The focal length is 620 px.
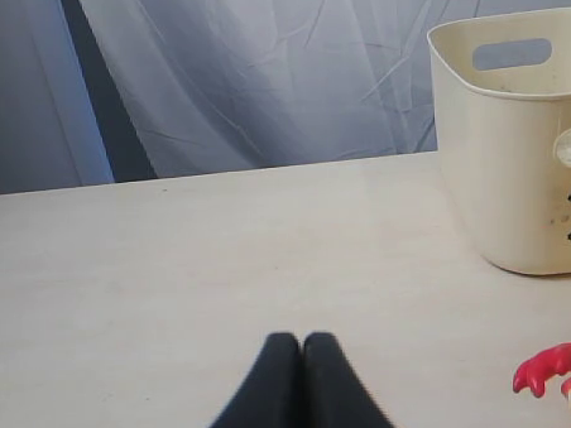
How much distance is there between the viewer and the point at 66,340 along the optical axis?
1.531 feet

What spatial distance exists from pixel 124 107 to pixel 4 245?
1.348 feet

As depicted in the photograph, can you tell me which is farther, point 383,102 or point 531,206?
point 383,102

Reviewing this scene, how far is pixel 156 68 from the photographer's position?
0.907 meters

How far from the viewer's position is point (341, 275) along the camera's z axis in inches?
19.42

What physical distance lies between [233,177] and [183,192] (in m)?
0.057

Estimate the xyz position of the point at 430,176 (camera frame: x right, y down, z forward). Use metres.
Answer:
(0.147, -0.039, 0.631)

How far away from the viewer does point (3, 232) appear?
2.093 ft

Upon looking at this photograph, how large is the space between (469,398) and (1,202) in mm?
557

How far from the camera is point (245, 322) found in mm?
457

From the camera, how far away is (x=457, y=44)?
59.3cm

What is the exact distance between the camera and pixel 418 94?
2.654 ft

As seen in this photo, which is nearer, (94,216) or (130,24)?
(94,216)

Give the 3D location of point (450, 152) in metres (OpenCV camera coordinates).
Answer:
(0.139, -0.052, 0.522)

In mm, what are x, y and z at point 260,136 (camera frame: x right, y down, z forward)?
(-36, -114, 916)

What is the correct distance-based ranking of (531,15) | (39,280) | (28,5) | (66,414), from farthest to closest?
1. (28,5)
2. (531,15)
3. (39,280)
4. (66,414)

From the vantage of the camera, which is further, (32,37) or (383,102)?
(32,37)

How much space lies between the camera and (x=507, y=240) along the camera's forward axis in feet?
1.474

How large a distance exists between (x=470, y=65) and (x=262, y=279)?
298mm

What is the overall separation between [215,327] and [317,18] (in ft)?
1.539

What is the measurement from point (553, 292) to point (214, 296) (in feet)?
0.827

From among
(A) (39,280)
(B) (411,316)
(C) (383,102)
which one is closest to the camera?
(B) (411,316)

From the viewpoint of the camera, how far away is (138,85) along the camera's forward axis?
933 mm
